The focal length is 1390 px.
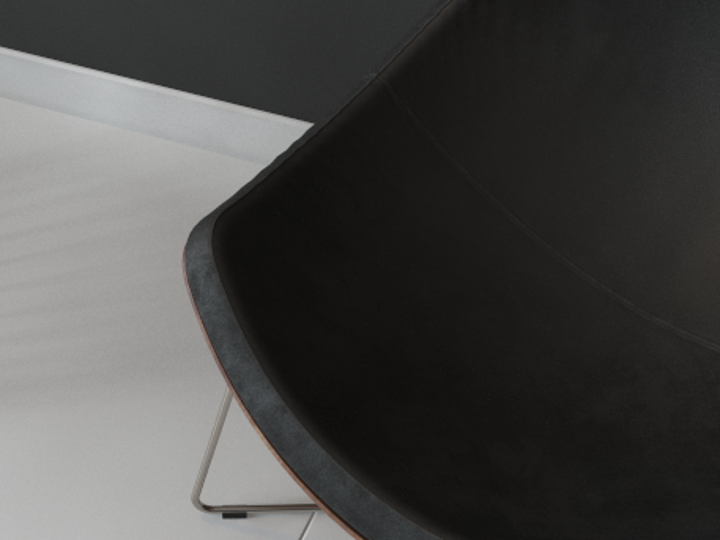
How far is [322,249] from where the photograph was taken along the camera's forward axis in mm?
1511

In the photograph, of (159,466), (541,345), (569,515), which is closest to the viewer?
(569,515)

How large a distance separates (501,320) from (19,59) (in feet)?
3.55

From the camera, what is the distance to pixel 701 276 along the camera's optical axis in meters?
1.56

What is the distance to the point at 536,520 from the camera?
4.33 feet

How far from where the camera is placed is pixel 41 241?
207cm

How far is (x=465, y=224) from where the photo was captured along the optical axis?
1604 millimetres

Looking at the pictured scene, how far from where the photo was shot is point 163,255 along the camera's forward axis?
2.06 meters

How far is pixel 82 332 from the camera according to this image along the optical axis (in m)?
1.94

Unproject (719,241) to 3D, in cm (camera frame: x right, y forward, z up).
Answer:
(40, 157, 3)

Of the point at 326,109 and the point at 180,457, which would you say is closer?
the point at 180,457

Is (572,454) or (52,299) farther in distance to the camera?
(52,299)

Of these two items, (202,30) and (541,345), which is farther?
(202,30)

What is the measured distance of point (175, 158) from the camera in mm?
2225

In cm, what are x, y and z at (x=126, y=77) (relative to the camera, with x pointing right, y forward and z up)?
(-38, 221, 31)

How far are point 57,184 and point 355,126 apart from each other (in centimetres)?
76

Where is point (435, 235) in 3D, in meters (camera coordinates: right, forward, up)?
(0.09, 1.59, 0.04)

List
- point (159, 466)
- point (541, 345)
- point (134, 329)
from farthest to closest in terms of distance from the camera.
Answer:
1. point (134, 329)
2. point (159, 466)
3. point (541, 345)

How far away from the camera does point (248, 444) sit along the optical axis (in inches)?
70.8

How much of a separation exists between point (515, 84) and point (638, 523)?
1.83 feet

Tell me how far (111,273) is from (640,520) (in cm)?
97

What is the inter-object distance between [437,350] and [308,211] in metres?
0.21

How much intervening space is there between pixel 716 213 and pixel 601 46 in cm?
23
